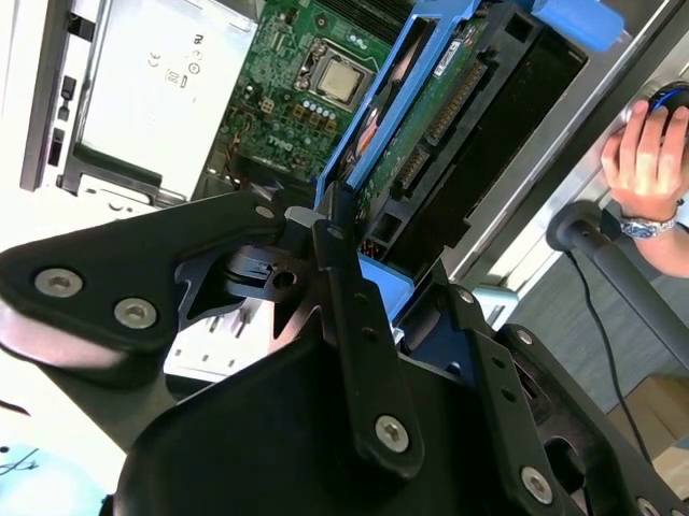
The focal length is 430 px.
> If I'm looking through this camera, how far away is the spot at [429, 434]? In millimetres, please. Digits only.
78
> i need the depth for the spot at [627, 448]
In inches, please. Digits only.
3.7
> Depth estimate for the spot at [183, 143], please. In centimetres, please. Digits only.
28.6
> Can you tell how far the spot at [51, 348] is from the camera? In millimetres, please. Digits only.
63
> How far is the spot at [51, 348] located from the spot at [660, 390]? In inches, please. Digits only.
112.9
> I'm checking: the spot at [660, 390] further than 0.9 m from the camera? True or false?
true
